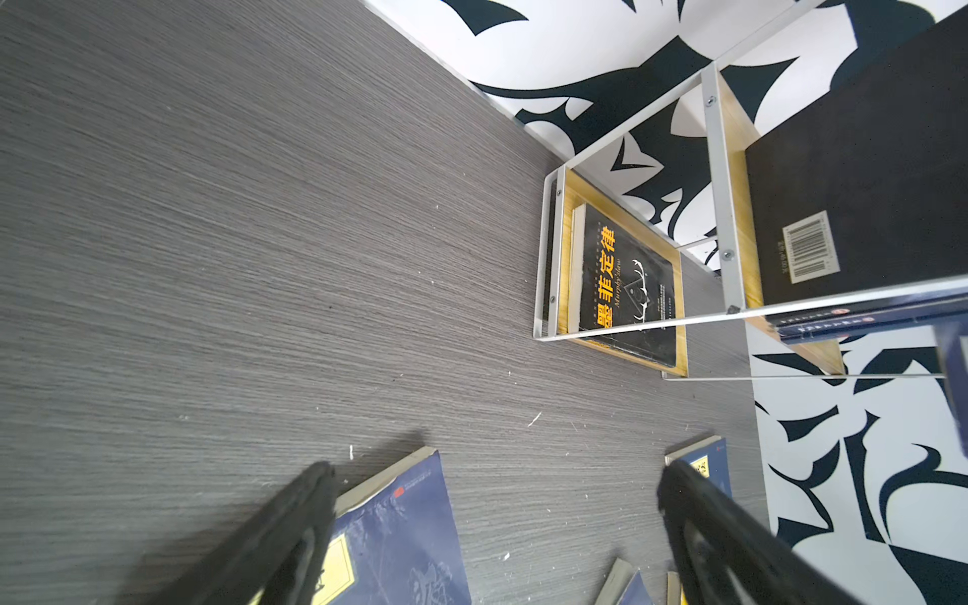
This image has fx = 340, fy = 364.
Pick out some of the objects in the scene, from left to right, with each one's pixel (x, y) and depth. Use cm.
- blue book: [394, 541], 24.0 cm
- black book: [615, 279], 41.2 cm
- blue book: [708, 456], 55.5 cm
- metal and wood shelf: [730, 131], 27.4 cm
- blue book: [782, 322], 24.1 cm

